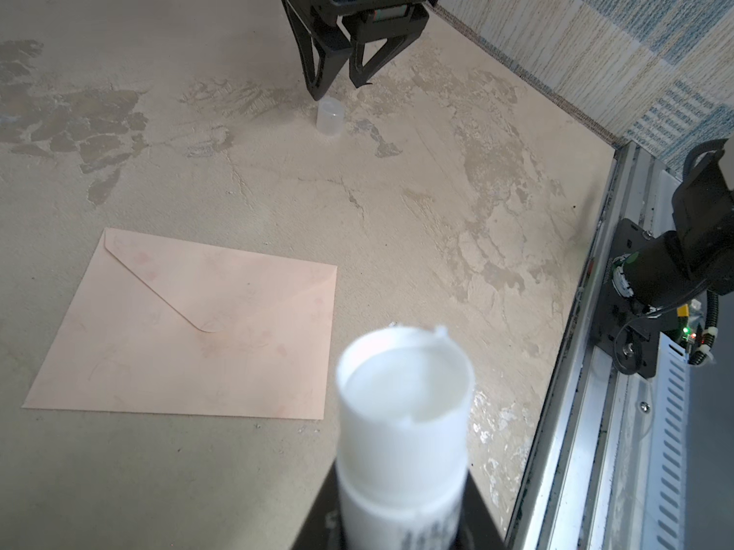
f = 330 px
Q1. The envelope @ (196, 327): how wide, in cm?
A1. Probably around 11.3 centimetres.

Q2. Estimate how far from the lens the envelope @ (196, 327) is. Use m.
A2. Around 0.221 metres.

